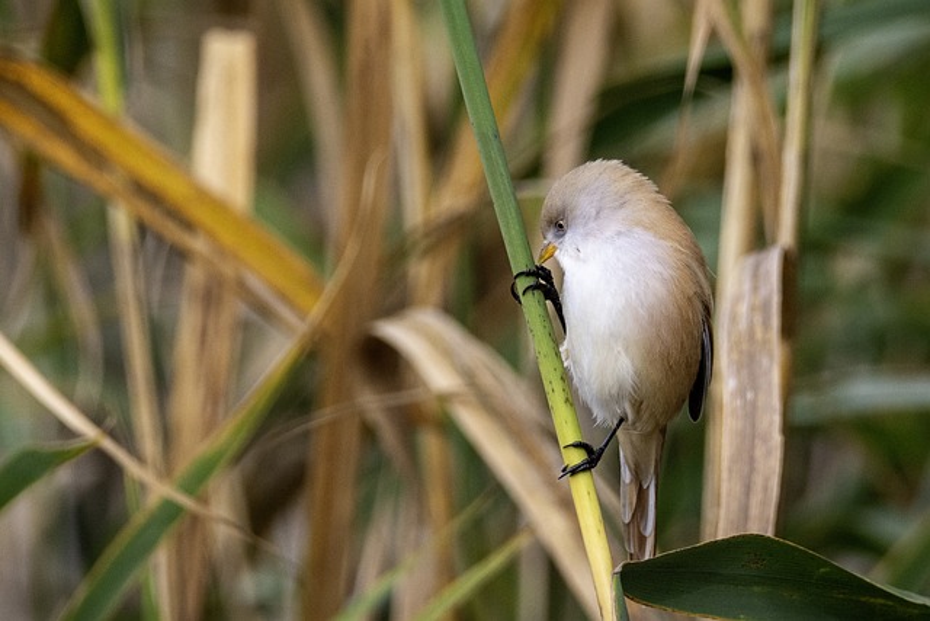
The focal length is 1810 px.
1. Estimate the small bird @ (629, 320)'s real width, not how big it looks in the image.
4.3 cm
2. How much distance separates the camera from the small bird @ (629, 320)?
52.4 cm
